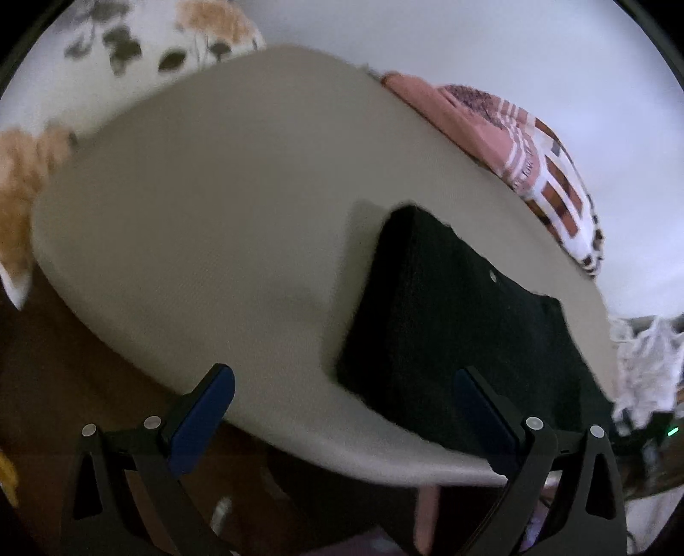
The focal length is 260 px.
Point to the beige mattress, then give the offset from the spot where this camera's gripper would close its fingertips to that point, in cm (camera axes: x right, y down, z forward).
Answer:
[222,214], offset (-8.9, -9.1, 4.7)

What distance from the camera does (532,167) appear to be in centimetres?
35.2

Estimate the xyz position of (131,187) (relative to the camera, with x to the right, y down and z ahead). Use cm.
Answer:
(-17.4, -8.4, 15.2)

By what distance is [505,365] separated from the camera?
0.20 meters

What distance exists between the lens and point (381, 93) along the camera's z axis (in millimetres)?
375

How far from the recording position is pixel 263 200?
0.20 m

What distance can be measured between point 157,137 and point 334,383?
10.67 inches

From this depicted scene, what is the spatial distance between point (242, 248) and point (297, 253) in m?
0.04

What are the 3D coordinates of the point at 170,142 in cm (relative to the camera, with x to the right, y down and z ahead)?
(-16.2, -13.8, 18.0)

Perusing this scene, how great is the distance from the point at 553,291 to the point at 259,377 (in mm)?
466

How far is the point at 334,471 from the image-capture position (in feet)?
0.49

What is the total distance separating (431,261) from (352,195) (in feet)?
0.34

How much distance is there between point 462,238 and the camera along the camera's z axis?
0.28 metres

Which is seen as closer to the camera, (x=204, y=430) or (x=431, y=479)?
(x=204, y=430)

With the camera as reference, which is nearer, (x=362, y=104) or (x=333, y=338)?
(x=333, y=338)

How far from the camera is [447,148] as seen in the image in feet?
1.22

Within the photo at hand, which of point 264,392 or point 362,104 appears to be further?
point 362,104

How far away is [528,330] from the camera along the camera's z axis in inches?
9.19
